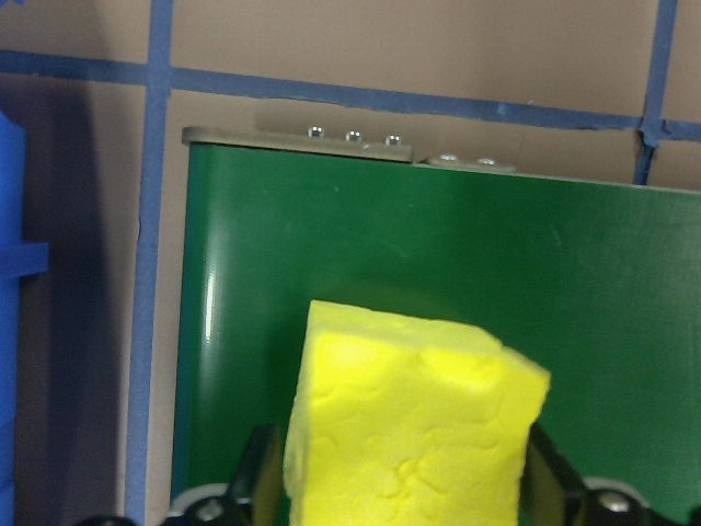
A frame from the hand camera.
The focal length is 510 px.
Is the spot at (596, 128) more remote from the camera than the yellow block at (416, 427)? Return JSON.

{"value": true}

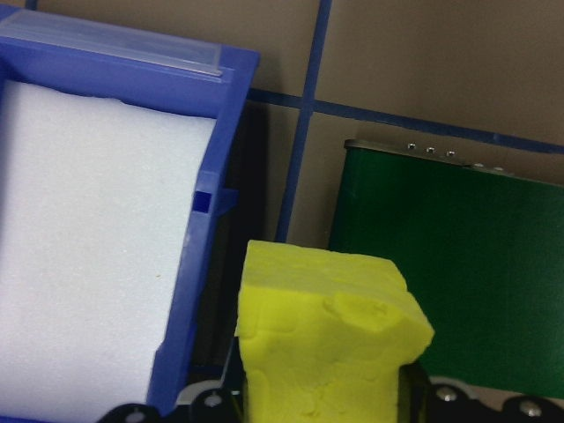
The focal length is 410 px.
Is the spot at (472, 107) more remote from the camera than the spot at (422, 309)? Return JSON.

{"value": true}

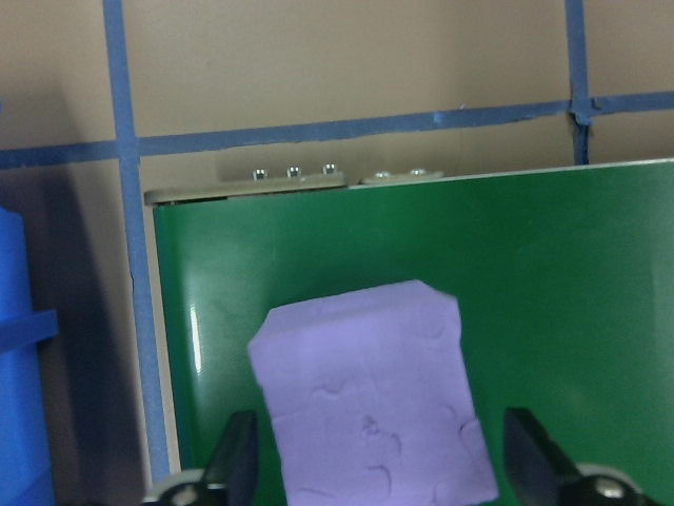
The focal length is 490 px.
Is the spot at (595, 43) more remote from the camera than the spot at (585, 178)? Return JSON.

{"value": true}

